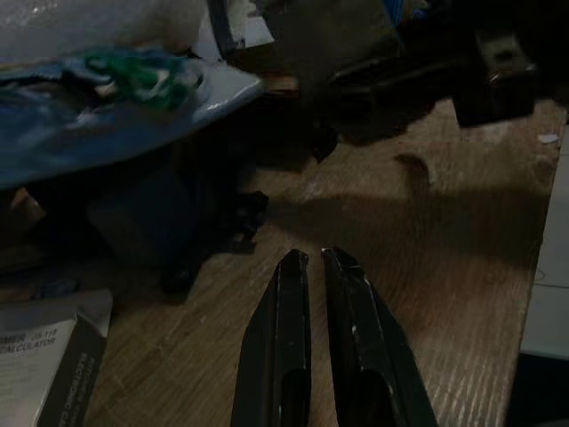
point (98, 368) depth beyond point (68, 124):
5.2 cm
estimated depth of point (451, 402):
14.3 cm
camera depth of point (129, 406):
16.7 cm
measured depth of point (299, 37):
15.8 cm
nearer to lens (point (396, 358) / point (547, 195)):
point (396, 358)
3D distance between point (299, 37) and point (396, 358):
13.8 cm
